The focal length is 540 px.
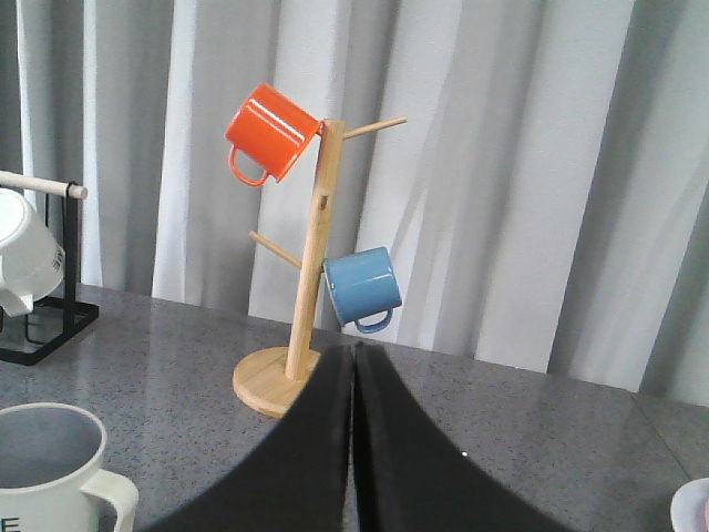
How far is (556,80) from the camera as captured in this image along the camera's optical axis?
61.5cm

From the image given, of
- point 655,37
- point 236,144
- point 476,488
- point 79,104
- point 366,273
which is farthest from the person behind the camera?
point 79,104

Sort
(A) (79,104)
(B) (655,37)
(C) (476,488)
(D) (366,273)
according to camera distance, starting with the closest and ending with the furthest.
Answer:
1. (C) (476,488)
2. (D) (366,273)
3. (B) (655,37)
4. (A) (79,104)

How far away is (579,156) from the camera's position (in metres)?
0.63

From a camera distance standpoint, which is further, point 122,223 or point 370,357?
point 122,223

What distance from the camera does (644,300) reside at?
68.1 centimetres

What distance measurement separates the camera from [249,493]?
0.206 ft

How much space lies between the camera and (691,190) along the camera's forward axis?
0.63 meters

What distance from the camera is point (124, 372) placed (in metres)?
0.58

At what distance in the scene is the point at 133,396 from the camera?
54.0 centimetres

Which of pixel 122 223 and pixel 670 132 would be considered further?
pixel 122 223

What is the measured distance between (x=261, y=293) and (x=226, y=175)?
0.17 metres

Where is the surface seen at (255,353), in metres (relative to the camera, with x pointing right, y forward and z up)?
(-0.111, 0.638, -0.117)

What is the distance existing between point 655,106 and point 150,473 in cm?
63.6

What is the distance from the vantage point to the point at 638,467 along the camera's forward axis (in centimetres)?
56.6

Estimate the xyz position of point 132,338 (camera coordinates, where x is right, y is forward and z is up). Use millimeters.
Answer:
(-256, 643, -100)

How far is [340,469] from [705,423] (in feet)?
2.51

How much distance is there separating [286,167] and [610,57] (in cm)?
37.8

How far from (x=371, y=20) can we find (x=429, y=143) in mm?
159

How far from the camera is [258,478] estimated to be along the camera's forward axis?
6.7cm

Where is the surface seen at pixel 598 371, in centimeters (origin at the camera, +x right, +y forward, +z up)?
(32.6, 72.3, -15.6)

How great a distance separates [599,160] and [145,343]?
1.897ft

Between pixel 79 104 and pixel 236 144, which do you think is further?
pixel 79 104
